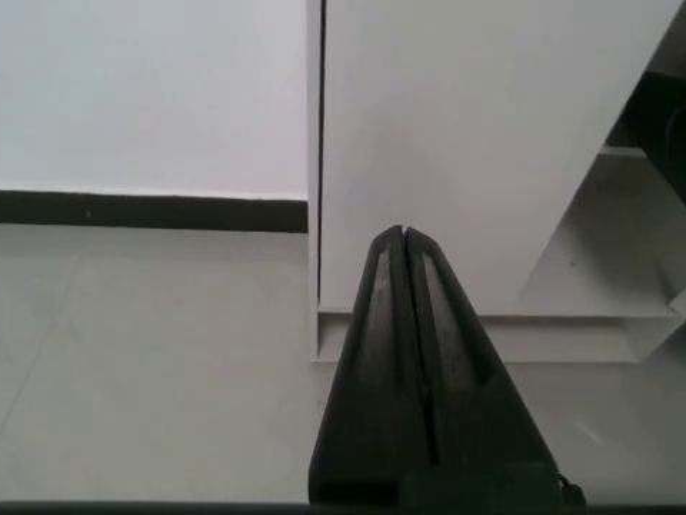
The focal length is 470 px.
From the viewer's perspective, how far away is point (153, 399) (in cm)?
63.3

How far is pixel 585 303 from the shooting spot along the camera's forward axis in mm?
605

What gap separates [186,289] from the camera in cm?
74.2

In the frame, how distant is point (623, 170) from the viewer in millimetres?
710

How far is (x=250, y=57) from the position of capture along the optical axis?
61.7cm

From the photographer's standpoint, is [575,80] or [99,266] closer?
[575,80]

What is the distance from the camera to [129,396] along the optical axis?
63.3 cm

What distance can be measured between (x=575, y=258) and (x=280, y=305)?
0.441 metres

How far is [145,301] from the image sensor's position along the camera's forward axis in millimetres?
727

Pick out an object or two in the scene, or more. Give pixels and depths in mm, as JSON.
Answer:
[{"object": "floor", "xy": [96, 374], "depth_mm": 652}]

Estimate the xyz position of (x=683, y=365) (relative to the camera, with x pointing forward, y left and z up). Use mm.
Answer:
(715, -547, -173)

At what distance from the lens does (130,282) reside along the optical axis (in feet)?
2.445

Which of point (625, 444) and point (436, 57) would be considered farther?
point (625, 444)

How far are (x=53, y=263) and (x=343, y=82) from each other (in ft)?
2.068

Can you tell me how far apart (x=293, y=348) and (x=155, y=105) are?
39.6 centimetres

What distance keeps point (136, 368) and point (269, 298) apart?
8.28 inches

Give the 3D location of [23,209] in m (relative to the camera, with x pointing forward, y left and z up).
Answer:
(0.776, 0.518, 0.078)

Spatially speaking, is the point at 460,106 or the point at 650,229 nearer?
the point at 460,106
